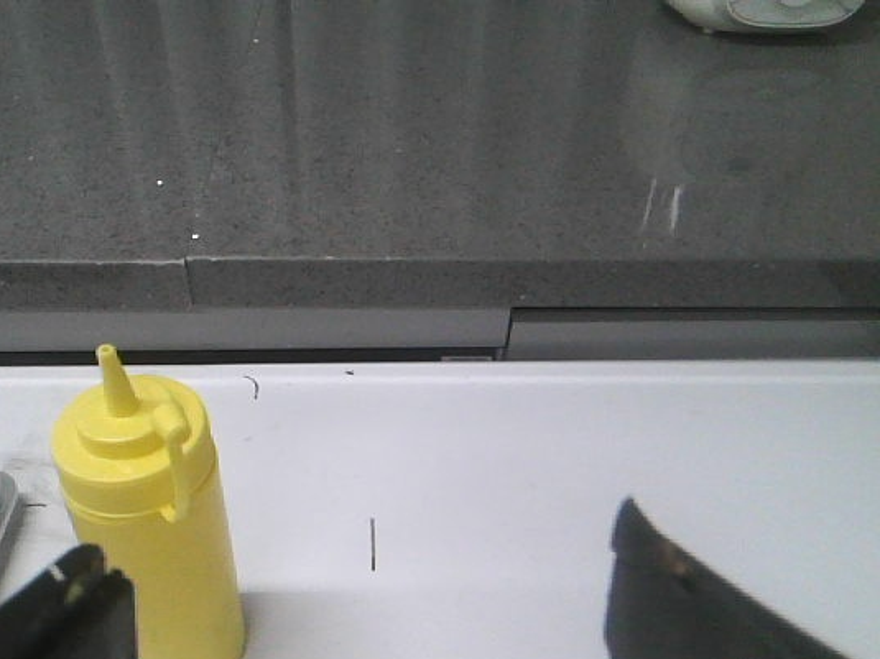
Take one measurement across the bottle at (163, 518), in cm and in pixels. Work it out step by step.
Actual size ≈ 5.6 cm
Edge pixels: (80, 540), (222, 503)
Size in pixels = √((222 − 80)² + (540 − 503)²) = 147 px
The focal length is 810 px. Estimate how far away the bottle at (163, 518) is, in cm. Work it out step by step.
Distance = focal length × actual size ÷ size in pixels = 810 × 5.6 ÷ 147 = 30.9 cm
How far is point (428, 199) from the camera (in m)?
0.588
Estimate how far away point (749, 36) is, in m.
0.848
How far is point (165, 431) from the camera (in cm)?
29.6
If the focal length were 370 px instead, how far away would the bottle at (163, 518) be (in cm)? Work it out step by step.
Distance = focal length × actual size ÷ size in pixels = 370 × 5.6 ÷ 147 = 14.1 cm
